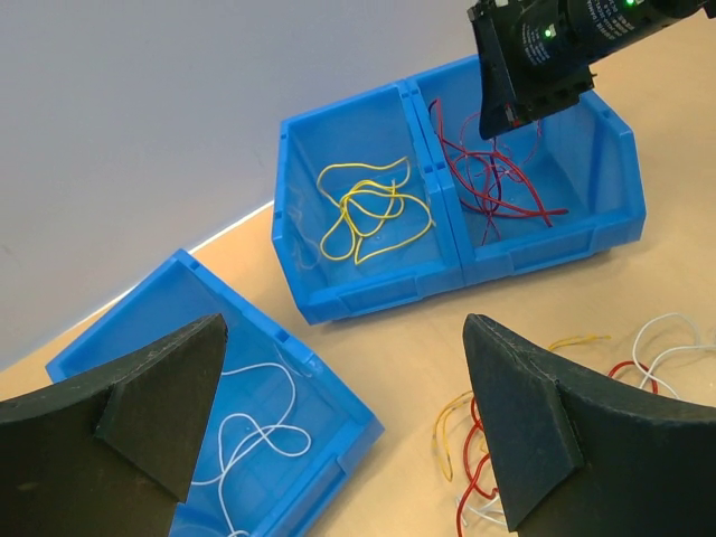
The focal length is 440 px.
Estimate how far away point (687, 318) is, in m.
0.340
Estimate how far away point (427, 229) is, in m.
0.480
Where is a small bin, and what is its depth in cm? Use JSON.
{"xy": [583, 167], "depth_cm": 41.4}
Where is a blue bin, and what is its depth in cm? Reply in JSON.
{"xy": [371, 128], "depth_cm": 51.2}
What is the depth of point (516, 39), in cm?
30.9
